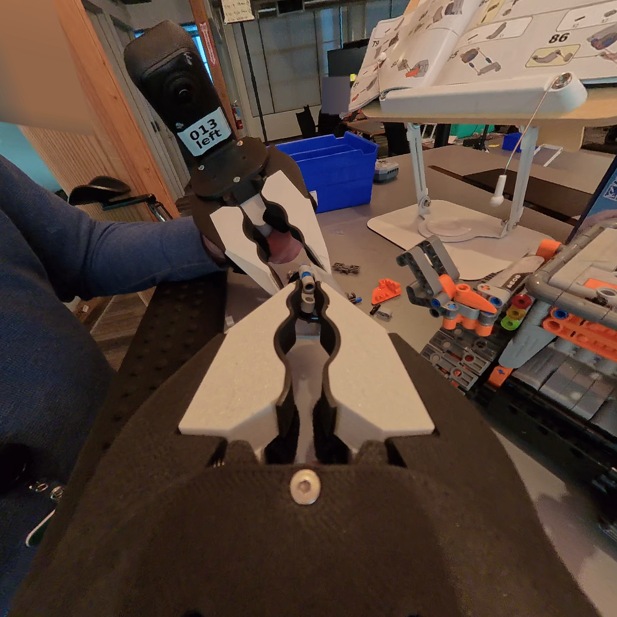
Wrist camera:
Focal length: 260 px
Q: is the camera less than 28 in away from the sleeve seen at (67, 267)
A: Yes.
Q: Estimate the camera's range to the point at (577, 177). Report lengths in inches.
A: 19.3 in.
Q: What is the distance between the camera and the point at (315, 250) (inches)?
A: 7.1 in.
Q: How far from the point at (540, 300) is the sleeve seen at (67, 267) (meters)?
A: 0.452 m.
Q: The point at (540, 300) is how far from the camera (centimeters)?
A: 12.6 cm.
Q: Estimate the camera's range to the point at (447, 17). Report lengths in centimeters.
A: 28.6 cm.
